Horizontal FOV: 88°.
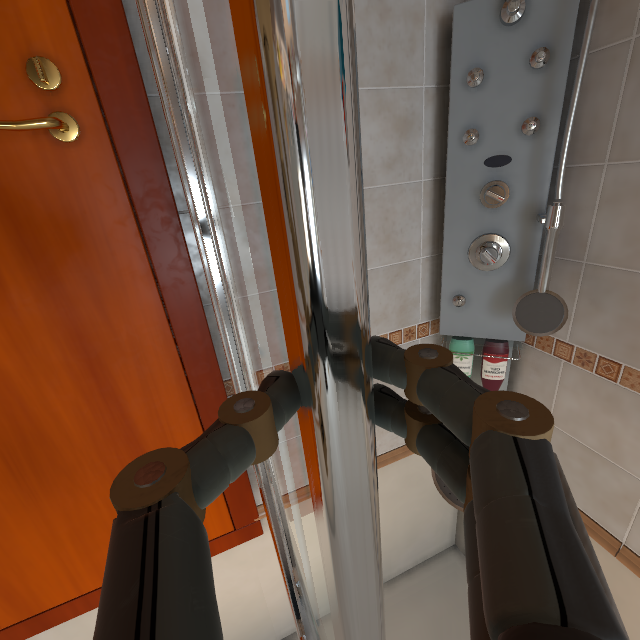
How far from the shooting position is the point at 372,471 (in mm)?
113

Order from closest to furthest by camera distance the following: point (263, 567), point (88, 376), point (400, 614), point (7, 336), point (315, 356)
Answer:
1. point (315, 356)
2. point (7, 336)
3. point (88, 376)
4. point (263, 567)
5. point (400, 614)

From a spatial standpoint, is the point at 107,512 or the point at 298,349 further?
the point at 107,512

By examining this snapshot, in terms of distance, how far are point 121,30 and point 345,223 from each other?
717mm

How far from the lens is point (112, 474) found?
2.575 feet

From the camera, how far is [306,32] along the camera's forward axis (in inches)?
2.45

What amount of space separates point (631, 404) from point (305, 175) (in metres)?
0.963

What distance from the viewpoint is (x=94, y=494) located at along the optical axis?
0.785m

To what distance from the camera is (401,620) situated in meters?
1.309

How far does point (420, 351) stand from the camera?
95mm

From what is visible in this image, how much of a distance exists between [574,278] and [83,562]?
139.2 centimetres

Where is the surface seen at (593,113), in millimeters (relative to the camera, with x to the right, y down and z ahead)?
(545, -412, 655)

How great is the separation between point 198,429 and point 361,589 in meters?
0.784

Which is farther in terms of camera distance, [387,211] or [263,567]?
[263,567]

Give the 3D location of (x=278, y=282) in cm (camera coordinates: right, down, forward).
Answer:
(-1.2, -1.1, 9.8)

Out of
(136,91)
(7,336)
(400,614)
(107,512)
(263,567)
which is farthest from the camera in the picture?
(400,614)

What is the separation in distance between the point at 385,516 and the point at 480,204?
1154mm

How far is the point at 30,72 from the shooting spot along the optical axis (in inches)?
19.94

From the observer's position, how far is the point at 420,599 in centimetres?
136.5

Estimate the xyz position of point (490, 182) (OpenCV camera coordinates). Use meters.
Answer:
(0.390, -0.314, 0.751)

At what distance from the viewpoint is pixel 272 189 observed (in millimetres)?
79

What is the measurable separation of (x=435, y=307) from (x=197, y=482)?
100.2 centimetres

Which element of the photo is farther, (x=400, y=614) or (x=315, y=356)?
(x=400, y=614)
